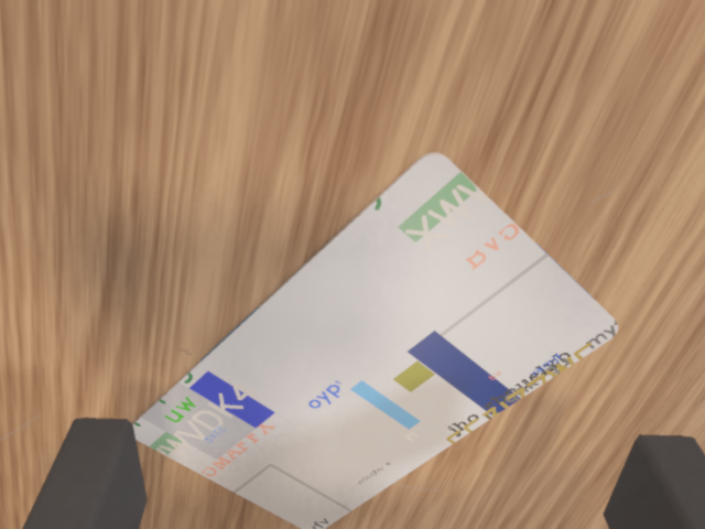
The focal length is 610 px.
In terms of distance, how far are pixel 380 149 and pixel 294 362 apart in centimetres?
4.5

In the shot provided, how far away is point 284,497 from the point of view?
140 millimetres

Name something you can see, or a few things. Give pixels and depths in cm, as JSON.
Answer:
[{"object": "card", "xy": [378, 353], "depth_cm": 11.8}]

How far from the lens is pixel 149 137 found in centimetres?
9.2

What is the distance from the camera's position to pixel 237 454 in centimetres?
13.1

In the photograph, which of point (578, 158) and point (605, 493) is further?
point (605, 493)

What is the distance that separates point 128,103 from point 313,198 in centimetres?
3.2

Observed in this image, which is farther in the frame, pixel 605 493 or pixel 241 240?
pixel 605 493

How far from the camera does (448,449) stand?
13.5 cm

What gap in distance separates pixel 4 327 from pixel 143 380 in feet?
0.089

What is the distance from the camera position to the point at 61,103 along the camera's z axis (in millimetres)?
89

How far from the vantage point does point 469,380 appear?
4.85 inches

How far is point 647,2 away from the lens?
0.087 metres

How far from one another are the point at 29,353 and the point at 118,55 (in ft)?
0.201

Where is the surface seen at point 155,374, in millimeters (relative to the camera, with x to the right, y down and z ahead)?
(-39, 21, 118)

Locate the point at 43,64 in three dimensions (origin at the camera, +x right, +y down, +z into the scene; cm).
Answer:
(-4.4, -2.9, 8.5)

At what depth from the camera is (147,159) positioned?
3.71 inches
